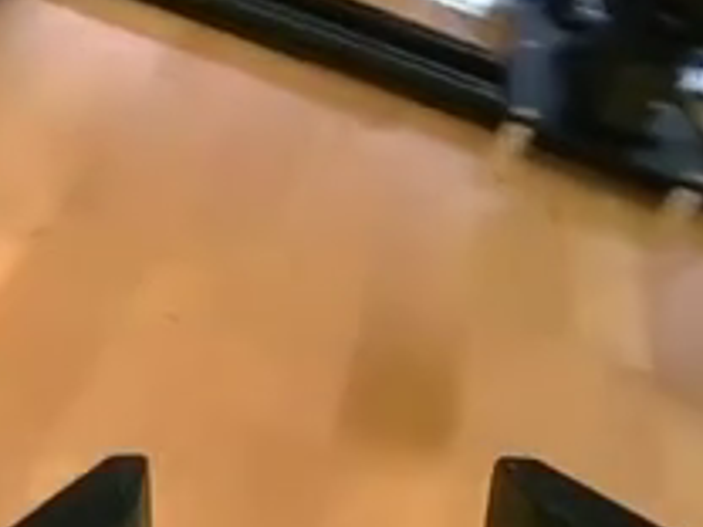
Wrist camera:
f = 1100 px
the point at (282, 271)–the point at (339, 383) distance (cm)	7.1
farther from camera (the point at (664, 65) vs the point at (626, 329))	point at (664, 65)
farther target (the point at (214, 207), the point at (650, 275))	point at (650, 275)
the point at (339, 383) depth from viewpoint (cm)	44.3
the point at (643, 420) distance from viewpoint (cm)	49.9
the point at (650, 275) → the point at (214, 207) length (cm)	24.2
camera range to the point at (282, 271) (cm)	49.2
